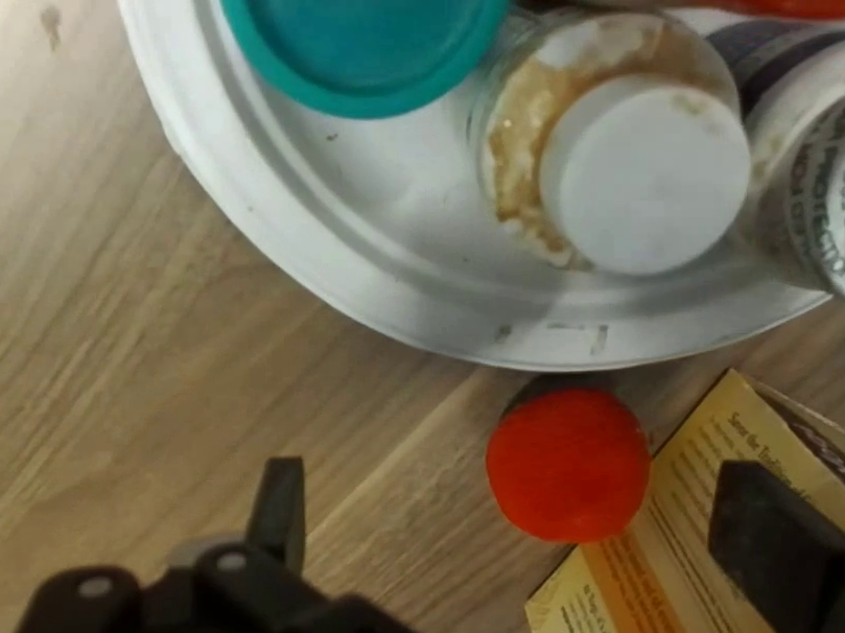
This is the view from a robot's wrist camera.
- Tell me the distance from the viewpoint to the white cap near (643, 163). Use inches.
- 4.1 inches.
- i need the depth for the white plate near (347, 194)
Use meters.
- 0.194 meters.
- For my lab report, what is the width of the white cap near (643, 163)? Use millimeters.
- 28 millimeters.
